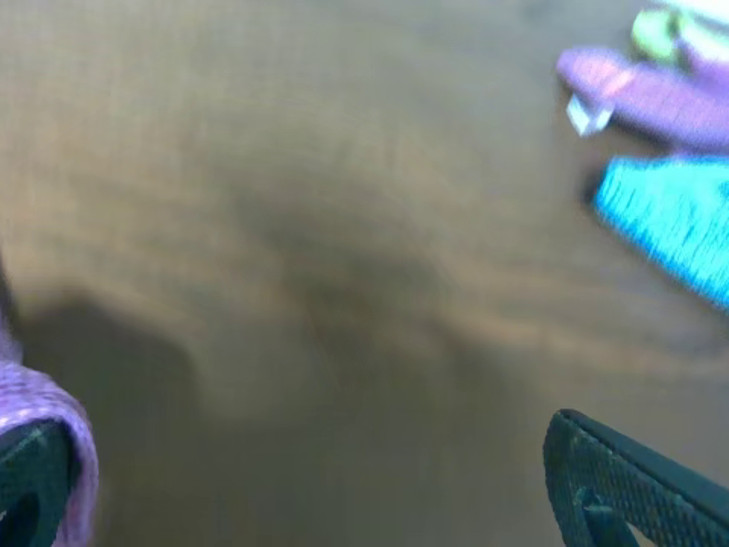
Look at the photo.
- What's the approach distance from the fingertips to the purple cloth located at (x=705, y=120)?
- About 21.8 cm.
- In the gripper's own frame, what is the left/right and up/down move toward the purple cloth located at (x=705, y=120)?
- Move the gripper 22.9 cm right and 3.4 cm up.
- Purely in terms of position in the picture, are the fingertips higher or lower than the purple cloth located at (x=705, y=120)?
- In the picture, the fingertips appear lower than the purple cloth located at (x=705, y=120).
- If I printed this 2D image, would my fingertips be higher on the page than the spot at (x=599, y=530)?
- Yes.
